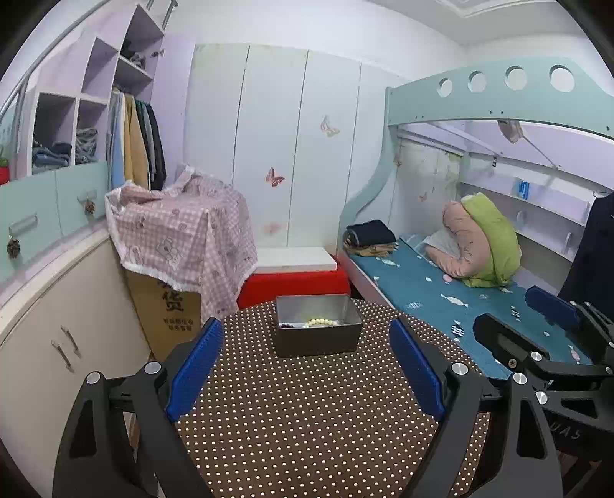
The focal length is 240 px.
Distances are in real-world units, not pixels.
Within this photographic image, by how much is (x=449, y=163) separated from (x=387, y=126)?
75.0cm

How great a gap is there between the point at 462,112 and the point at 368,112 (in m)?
0.81

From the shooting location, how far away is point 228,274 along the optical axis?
1.01 metres

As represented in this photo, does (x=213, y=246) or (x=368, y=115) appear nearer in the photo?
(x=213, y=246)

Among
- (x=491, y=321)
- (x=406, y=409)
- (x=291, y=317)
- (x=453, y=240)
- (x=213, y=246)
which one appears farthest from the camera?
(x=453, y=240)

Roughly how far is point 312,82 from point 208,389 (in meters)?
1.71

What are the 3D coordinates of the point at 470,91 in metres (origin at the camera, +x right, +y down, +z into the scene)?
(0.763, -0.776, 0.706)

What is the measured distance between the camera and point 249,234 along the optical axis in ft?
4.71

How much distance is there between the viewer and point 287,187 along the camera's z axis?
1568 millimetres

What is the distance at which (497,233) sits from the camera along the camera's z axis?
1.18 meters

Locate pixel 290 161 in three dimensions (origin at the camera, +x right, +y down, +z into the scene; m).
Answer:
(-0.114, -0.638, 1.500)

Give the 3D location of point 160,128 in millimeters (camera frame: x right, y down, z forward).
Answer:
(-908, -797, 1110)

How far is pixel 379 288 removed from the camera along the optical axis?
123.7cm

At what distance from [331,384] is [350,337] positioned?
0.09 meters

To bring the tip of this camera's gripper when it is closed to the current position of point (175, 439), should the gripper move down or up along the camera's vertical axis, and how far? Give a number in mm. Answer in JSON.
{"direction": "down", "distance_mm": 19}

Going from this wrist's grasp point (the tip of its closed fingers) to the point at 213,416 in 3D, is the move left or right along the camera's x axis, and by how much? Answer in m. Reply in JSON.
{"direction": "left", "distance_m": 0.129}

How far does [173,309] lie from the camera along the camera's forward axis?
0.93 meters

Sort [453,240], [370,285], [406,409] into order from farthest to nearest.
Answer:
1. [453,240]
2. [370,285]
3. [406,409]

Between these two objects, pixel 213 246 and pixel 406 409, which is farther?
pixel 213 246

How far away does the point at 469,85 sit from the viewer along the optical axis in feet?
2.30

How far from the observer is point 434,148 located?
5.447 feet

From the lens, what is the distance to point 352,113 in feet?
4.74

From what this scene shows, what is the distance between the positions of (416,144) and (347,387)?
1.89 m

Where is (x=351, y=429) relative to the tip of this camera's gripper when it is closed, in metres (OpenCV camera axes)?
(0.060, 0.201, 0.127)

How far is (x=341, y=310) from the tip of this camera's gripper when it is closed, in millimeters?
360

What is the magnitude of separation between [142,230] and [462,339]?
4.519ft

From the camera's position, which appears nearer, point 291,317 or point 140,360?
point 291,317
